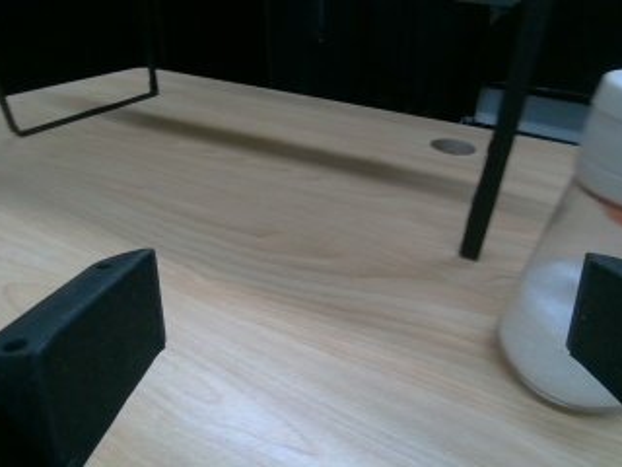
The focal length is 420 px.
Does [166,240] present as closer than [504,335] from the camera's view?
No

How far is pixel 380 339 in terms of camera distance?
0.242m

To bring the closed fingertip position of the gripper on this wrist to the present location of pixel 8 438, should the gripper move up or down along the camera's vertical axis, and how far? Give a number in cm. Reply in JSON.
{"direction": "down", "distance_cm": 2.1}

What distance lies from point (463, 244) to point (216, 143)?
0.299m

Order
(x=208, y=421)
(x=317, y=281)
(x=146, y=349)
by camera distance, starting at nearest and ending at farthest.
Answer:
(x=146, y=349) < (x=208, y=421) < (x=317, y=281)

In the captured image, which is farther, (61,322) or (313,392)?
(313,392)

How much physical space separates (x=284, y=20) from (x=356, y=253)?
136.1 centimetres

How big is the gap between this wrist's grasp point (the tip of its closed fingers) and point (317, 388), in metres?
0.124

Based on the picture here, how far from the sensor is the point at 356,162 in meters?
0.454

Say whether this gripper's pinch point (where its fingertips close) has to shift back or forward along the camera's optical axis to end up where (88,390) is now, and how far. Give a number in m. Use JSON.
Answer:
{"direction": "back", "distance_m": 0.044}

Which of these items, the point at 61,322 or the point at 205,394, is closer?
the point at 61,322

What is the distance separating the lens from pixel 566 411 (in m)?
0.205

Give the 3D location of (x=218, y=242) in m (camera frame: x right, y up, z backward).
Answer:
(-0.068, -0.007, -0.317)

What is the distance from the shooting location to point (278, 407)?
202mm

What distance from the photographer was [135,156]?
44.2 cm

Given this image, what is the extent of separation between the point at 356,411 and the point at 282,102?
1.701 feet

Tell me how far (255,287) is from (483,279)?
15.7 cm

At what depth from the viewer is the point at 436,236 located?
336mm

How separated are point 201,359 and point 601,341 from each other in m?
0.190

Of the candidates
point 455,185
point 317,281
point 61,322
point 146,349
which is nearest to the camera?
point 61,322

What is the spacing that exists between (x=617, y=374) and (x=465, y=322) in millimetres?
182

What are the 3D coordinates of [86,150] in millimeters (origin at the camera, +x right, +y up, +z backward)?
(-236, 87, -453)

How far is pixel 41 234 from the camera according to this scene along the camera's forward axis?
1.045 feet

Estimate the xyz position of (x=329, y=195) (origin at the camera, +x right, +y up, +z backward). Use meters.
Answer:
(0.017, 0.035, -0.388)

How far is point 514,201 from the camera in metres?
0.394

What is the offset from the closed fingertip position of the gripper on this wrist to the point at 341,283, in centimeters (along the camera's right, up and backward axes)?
(0.8, -2.7, -17.1)

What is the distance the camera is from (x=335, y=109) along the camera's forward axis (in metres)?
0.614
